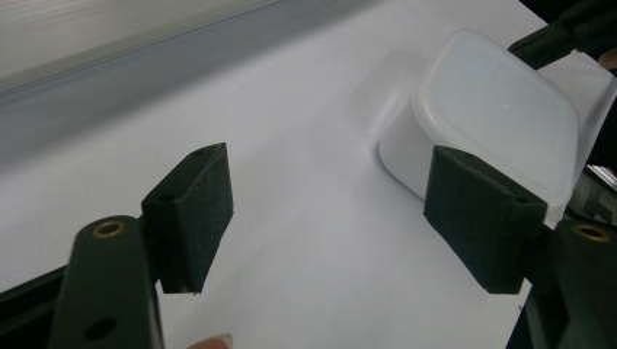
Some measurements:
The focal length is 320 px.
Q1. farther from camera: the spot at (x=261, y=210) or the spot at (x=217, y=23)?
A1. It's the spot at (x=217, y=23).

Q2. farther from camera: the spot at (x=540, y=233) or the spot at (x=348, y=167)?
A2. It's the spot at (x=348, y=167).

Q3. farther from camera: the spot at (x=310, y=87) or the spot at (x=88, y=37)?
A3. It's the spot at (x=310, y=87).

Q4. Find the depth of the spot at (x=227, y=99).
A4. About 8.8 in from the camera.

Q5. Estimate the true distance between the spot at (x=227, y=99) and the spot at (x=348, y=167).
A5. They're about 3.9 in apart.

